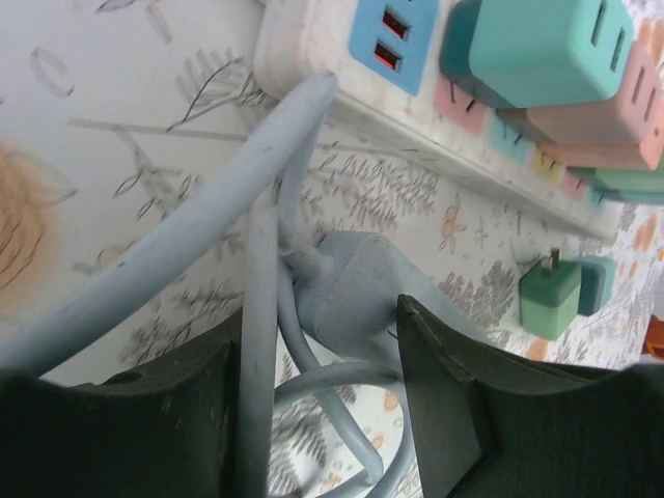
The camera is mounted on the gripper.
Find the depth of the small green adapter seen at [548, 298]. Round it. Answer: 27 cm
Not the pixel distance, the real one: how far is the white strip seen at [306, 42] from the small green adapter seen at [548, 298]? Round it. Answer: 24 cm
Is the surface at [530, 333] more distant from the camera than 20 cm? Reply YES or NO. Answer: YES
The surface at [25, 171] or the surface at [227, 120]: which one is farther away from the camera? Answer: the surface at [227, 120]
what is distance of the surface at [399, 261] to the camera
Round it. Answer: 15 cm
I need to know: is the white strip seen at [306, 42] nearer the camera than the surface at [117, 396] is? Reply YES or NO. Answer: NO
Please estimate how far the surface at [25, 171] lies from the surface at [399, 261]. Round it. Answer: 12 cm
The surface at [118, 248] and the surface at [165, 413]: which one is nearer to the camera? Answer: the surface at [165, 413]
